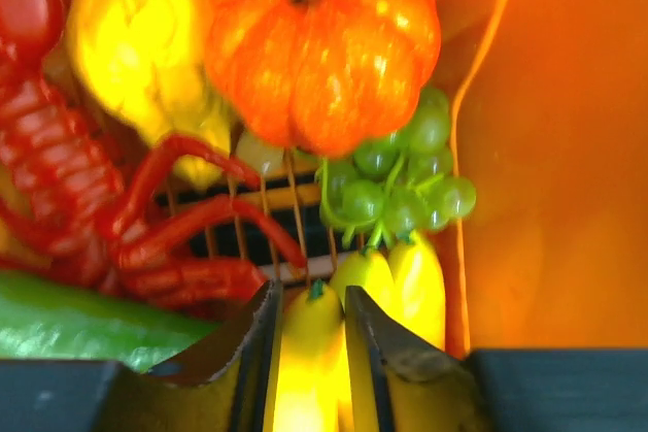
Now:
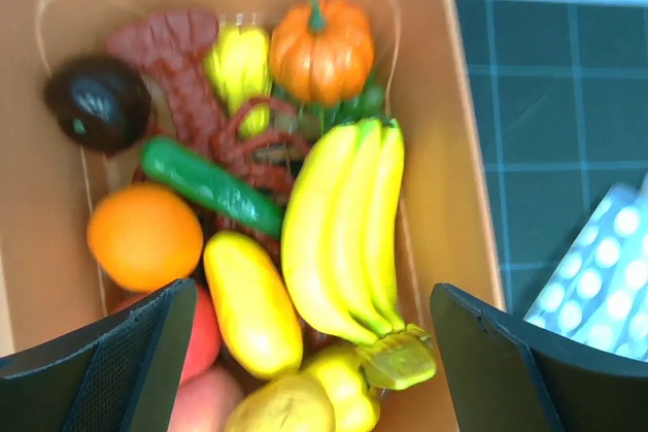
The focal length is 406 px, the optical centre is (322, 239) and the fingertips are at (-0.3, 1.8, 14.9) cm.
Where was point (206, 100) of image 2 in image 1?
[76, 143]
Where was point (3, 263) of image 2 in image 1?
out of view
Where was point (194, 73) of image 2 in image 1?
[34, 92]
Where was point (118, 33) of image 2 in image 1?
out of view
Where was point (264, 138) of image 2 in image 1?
[202, 214]
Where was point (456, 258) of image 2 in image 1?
out of view
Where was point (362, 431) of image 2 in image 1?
out of view
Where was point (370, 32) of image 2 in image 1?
out of view
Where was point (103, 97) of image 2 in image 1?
out of view
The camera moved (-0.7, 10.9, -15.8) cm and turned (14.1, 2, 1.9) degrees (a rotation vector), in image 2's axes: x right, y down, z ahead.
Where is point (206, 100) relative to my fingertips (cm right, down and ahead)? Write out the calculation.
In image 1: (76, 143)
Lens distortion: small
With the camera's turn undone = (76, 143) rotated by (-14.1, -2, -1.9) degrees = (61, 252)
Disparity in y = 252 − 100 = 152 px
Pixels from centre = 252 − 239 = 13 px
Depth = (focal length × move down − pixels from centre × move ahead) / disparity = (406 × 10.9 − 13 × (-15.8)) / 152 = (4425.4 − (-205.4)) / 152 = 4630.8 / 152 = 30.5 cm
Right of the camera = (x − centre x) × depth / focal length = (206 − 322) × 30.5 / 406 = -8.7 cm
Down from the camera = (y − centre y) × depth / focal length = (100 − 239) × 30.5 / 406 = -10.4 cm
From the fingertips = (right, down, depth) − fingertips = (-8.7, -10.4, 30.5) − (-0.3, 1.8, 14.9) = (-8.4, -12.2, 15.6) cm
Between the fingers? no
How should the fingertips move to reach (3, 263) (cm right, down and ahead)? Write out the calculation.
In image 1: out of view, so can't triangulate
Depth ≈ 20.0 cm
Right of the camera ≈ -15.9 cm
Down from the camera ≈ 1.2 cm
From the fingertips = (right, down, depth) − fingertips = (-15.9, 1.2, 20.0) − (-0.3, 1.8, 14.9) = (-15.6, -0.6, 5.1) cm
Between the fingers? no
